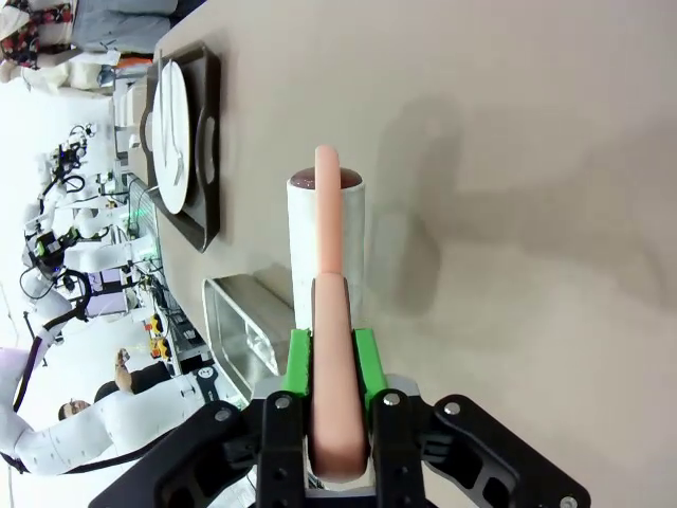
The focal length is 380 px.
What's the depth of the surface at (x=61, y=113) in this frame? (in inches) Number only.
117.1
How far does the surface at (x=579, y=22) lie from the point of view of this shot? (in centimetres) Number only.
13.0
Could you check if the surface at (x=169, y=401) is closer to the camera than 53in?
Yes.
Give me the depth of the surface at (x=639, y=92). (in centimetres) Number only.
11.8
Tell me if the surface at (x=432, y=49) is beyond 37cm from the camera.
No.
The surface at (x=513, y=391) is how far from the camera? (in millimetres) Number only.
202
